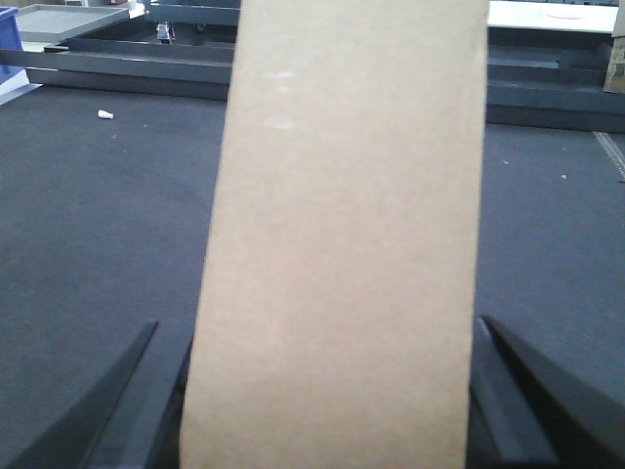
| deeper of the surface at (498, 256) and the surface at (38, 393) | the surface at (498, 256) |
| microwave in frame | no |
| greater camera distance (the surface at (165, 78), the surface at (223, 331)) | the surface at (165, 78) |
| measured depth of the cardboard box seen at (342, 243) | 3 in |
